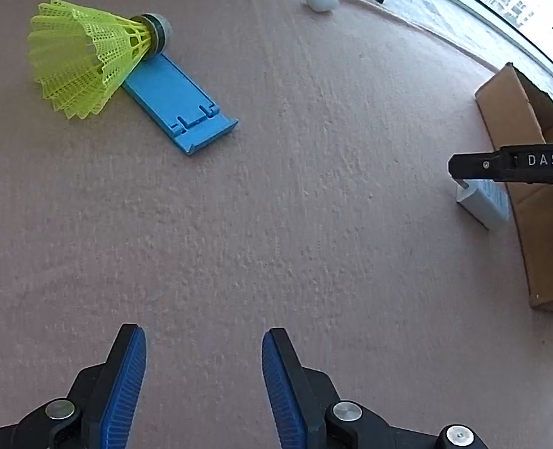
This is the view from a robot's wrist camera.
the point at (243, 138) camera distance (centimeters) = 21.8
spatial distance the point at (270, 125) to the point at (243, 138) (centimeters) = 2.3
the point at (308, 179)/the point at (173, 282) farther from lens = point at (308, 179)
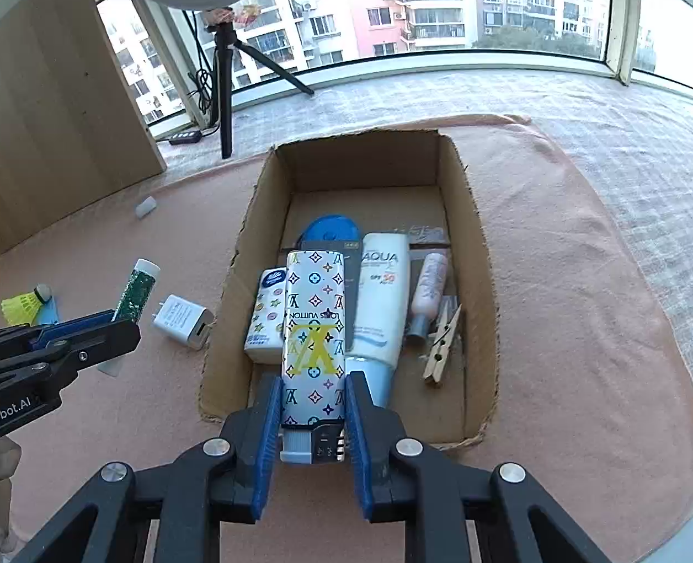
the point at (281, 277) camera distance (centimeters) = 25.6
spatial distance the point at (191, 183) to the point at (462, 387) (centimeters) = 40.3
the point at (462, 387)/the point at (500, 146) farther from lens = point at (500, 146)
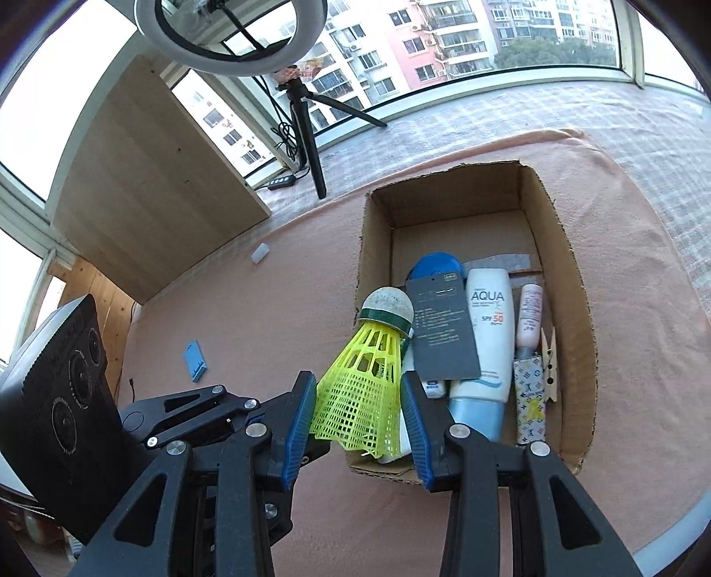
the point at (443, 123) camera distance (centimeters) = 36.3
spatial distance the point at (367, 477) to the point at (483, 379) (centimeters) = 13.7
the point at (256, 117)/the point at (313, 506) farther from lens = point at (256, 117)
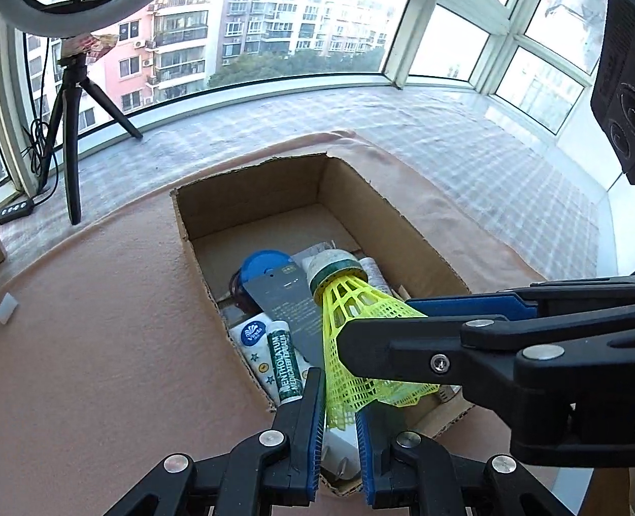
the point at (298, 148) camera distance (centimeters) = 43.4
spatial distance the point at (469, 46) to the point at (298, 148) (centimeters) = 110.7
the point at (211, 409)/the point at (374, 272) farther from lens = point at (374, 272)
